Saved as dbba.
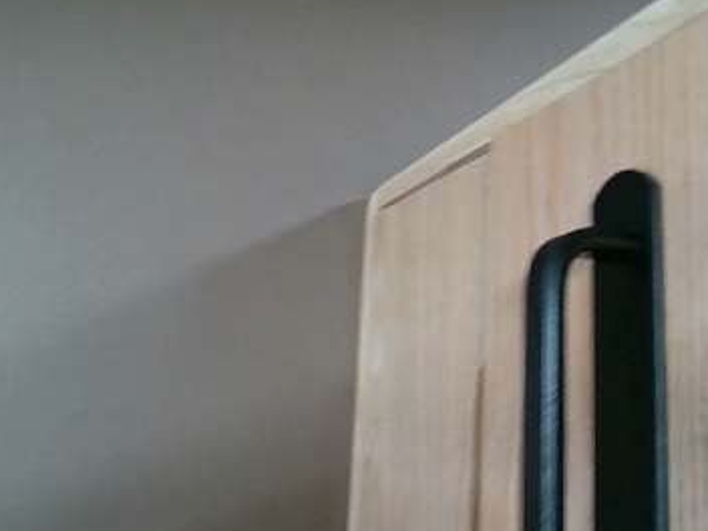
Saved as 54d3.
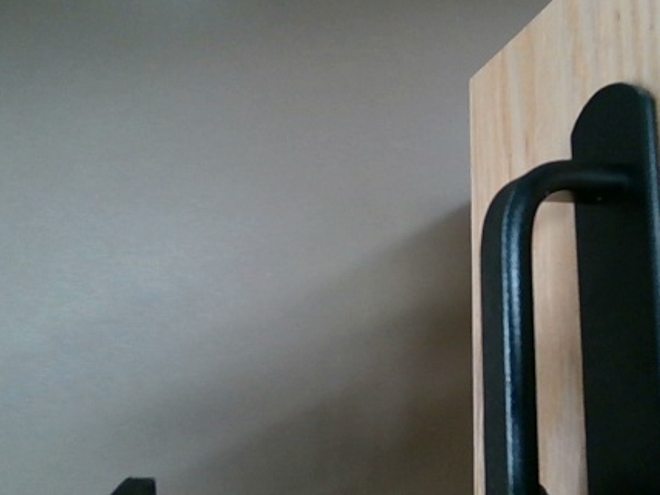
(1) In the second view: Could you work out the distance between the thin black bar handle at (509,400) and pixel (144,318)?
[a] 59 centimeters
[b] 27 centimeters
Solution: [b]
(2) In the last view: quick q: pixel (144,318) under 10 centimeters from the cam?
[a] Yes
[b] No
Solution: [b]
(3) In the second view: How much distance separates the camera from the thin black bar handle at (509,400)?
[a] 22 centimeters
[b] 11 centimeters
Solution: [b]
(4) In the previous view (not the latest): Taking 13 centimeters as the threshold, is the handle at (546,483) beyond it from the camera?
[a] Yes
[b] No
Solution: [a]
